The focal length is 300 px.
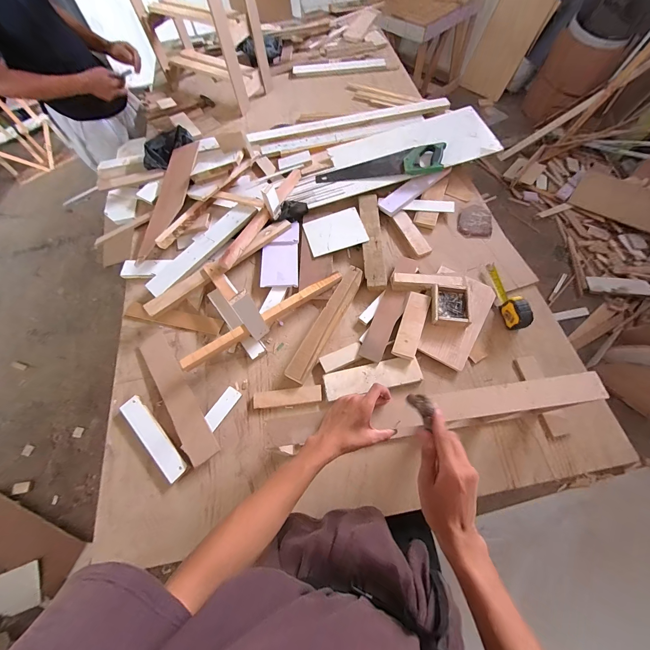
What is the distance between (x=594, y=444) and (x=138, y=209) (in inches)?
61.41

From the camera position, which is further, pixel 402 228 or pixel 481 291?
pixel 402 228

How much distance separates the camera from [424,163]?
0.985 metres

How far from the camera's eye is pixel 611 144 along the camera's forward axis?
1.854m

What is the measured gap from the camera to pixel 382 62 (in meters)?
1.406

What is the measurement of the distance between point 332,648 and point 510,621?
0.192m

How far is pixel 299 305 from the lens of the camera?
838mm

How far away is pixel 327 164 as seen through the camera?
1071mm

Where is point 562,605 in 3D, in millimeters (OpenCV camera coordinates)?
(760, 897, 947)

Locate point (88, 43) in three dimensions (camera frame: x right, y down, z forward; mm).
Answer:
(-1033, -1231, 1296)

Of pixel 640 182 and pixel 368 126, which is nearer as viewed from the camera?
pixel 368 126

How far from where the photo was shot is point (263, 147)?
116.7 cm

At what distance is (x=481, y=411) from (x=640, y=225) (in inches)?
85.58

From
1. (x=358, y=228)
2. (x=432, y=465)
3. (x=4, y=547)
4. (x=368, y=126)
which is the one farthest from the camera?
(x=4, y=547)

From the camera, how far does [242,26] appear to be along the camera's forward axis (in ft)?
3.855

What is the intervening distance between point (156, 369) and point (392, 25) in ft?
8.285

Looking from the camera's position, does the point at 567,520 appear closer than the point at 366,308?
No

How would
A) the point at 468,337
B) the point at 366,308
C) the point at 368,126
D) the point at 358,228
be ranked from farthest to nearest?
1. the point at 368,126
2. the point at 358,228
3. the point at 366,308
4. the point at 468,337

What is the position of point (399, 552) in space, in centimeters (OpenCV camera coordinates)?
(12.0, 36.5, 47.6)

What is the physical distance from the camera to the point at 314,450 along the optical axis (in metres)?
0.459

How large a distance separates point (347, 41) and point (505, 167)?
4.362 ft

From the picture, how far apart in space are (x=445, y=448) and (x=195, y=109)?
1.680 m

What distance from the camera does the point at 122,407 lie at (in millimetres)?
747
